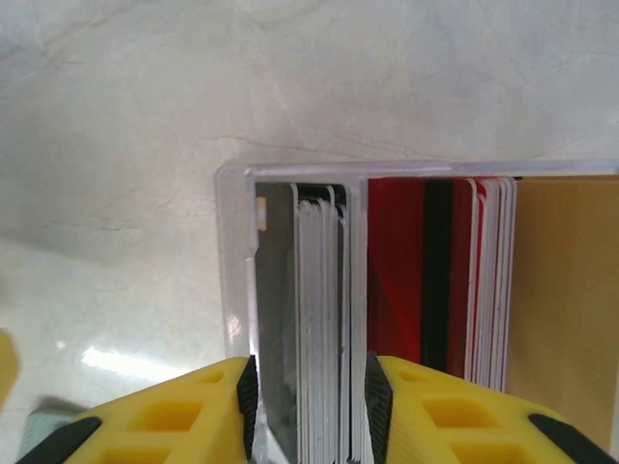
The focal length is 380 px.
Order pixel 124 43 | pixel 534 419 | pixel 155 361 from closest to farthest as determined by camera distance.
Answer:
pixel 534 419, pixel 124 43, pixel 155 361

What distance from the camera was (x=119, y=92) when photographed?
5.90 inches

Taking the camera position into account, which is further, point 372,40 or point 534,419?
point 372,40

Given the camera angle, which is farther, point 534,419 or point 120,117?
point 120,117

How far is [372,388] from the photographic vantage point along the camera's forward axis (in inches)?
3.33

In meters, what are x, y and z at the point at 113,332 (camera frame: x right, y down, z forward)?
(-0.083, 0.043, 0.165)

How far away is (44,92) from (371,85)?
13.0 cm

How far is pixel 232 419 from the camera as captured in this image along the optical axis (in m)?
0.071

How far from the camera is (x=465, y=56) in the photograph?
0.502 feet

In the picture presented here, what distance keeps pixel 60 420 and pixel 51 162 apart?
0.115 m

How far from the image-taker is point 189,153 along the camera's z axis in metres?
0.154

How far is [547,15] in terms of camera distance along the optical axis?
152mm

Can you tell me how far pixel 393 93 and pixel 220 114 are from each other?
71 mm

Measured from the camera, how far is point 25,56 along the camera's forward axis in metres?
0.146

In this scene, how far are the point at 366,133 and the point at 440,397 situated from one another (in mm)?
112

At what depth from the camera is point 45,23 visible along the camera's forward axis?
14.5 cm

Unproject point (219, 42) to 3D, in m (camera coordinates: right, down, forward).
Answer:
(-0.034, -0.075, 0.148)

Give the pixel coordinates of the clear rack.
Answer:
(232, 261)
